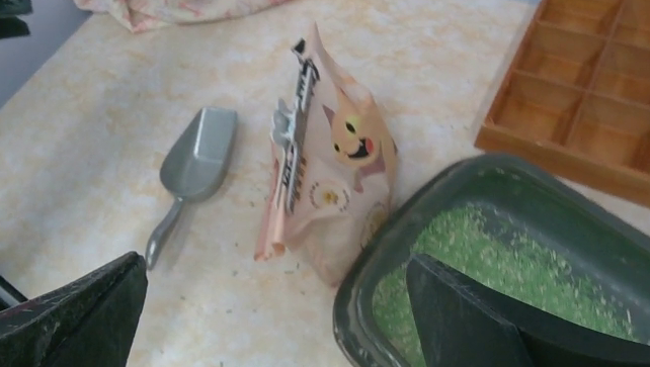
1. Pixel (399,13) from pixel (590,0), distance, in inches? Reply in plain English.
A straight line from pixel (399,13) to pixel (590,0) would be 9.7 inches long.
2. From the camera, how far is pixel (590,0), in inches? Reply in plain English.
From where the picture was taken, pixel (590,0) is about 23.6 inches away.
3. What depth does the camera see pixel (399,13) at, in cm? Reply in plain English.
The distance from the camera to pixel (399,13) is 67.2 centimeters.
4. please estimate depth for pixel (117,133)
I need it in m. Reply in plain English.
Pixel (117,133) is at a depth of 0.623 meters.
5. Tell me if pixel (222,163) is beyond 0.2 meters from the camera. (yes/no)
yes
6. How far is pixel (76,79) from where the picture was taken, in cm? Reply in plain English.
The z-distance from the camera to pixel (76,79) is 68.6 centimeters.
